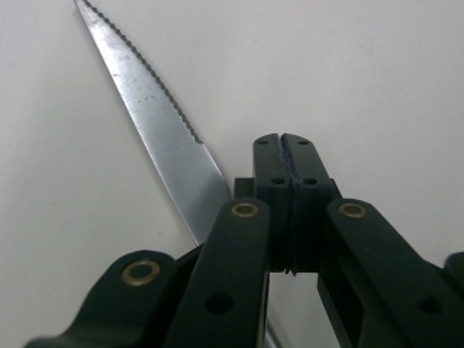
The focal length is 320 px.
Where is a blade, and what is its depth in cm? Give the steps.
Location: (163, 131)
Endpoints: (134, 123), (175, 101)
Apparent span = sqrt((175 - 134)^2 + (123 - 101)^2) = 47 px
Actual span ≈ 1.8 cm
Distance = focal length * actual span / apparent span = 320 * 1.8 / 47 = 12.3 cm
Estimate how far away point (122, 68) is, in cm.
12.3
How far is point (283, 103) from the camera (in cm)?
13.1
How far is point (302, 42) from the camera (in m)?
0.136
